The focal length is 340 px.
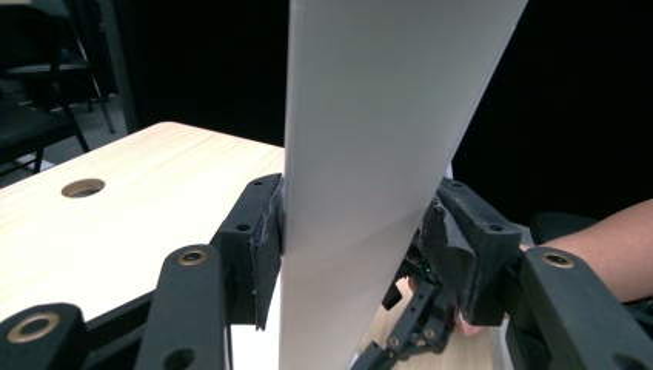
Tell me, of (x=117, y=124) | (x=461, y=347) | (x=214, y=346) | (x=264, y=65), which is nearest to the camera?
(x=214, y=346)

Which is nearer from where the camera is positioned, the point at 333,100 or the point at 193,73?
the point at 333,100

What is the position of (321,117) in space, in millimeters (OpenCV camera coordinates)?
(-1, -14, 71)

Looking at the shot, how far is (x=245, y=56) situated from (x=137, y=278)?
1105 millimetres

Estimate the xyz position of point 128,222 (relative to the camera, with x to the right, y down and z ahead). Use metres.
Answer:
(-0.234, 0.044, 0.394)

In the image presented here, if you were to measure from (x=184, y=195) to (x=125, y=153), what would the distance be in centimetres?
16.8

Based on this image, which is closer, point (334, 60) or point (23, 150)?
point (334, 60)

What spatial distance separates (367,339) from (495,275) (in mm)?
244

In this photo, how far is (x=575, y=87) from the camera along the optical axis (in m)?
0.966

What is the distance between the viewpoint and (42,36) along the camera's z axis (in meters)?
1.033

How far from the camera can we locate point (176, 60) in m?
1.379

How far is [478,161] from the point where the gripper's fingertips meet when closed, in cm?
124.2

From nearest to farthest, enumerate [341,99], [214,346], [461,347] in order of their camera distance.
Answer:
[214,346] < [341,99] < [461,347]

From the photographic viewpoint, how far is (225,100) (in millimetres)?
1385

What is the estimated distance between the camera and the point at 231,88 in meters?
1.347

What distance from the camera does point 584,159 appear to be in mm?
1055

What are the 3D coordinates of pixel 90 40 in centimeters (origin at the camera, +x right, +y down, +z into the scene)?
(-137.1, -83.9, 192.3)

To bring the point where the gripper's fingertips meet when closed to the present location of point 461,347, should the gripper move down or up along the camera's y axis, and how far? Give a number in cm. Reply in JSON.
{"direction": "down", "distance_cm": 13.5}

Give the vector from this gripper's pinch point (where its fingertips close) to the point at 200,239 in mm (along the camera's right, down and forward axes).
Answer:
(-152, 54, 266)

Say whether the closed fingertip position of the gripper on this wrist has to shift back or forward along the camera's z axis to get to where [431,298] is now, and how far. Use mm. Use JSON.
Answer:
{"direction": "forward", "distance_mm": 101}

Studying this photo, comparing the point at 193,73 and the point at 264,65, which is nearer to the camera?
the point at 264,65

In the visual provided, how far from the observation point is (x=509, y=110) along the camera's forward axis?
3.513 feet

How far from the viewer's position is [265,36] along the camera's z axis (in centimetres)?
119.0

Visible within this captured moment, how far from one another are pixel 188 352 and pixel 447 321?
0.192 meters

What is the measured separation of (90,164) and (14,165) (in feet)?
4.955

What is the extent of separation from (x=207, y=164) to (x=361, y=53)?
50.7 cm

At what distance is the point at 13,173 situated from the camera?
5.006 ft
